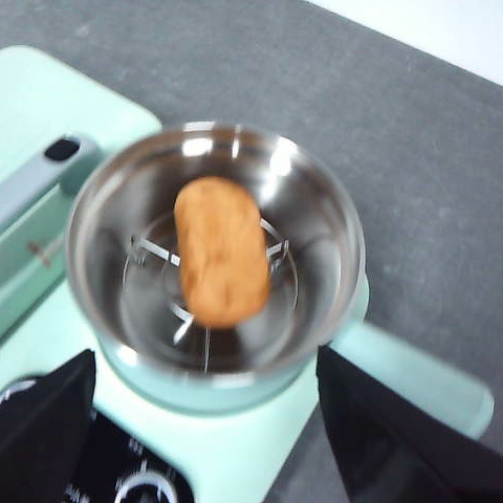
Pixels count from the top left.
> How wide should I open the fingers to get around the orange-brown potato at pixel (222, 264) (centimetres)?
About 5 centimetres.
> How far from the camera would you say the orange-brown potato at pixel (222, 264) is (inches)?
About 10 inches.
